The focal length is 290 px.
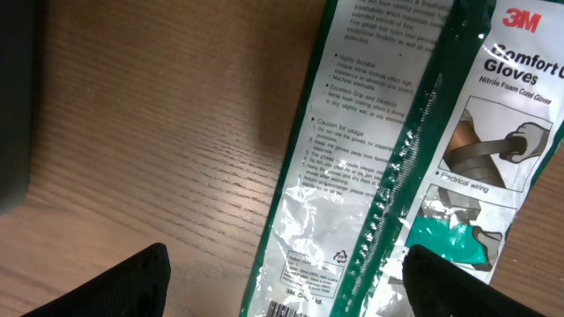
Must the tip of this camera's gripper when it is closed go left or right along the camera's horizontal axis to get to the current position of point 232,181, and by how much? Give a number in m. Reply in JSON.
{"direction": "left", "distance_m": 0.031}

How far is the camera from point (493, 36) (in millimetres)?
139

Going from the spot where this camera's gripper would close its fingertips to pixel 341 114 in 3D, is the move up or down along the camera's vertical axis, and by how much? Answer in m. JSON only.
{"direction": "up", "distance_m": 0.058}

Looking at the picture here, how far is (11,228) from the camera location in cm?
19.5

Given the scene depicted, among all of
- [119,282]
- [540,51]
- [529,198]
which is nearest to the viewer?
[119,282]

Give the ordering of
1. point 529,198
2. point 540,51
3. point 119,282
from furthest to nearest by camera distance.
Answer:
point 529,198 > point 540,51 > point 119,282

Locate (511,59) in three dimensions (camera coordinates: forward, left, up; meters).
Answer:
(0.138, -0.111, 0.049)

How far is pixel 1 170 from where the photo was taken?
15.7 centimetres

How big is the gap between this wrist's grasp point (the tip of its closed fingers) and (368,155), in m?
0.083

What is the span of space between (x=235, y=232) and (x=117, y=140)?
9.2 cm

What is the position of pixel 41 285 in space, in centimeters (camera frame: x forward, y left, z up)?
(20.5, 17.5, -9.2)

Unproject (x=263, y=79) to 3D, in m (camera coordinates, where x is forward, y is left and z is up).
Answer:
(0.159, 0.011, 0.044)

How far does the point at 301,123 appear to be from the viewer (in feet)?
0.526

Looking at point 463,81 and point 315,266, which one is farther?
point 315,266

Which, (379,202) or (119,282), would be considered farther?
(379,202)

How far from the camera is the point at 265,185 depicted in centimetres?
17.3

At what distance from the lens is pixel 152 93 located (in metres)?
0.165

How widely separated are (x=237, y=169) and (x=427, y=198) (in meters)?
0.109

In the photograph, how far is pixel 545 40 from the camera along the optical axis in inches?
5.43

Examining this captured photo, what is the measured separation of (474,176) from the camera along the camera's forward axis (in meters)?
0.154

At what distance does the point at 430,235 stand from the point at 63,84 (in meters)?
0.230

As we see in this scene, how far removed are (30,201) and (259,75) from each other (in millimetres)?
175

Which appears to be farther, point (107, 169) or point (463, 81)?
point (107, 169)

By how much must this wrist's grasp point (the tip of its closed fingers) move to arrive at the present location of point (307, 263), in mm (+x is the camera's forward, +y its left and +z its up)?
(79, -15, -30)

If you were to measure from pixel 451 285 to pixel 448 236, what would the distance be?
0.340ft

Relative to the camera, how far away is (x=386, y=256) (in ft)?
0.538

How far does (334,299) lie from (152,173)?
13.7 centimetres
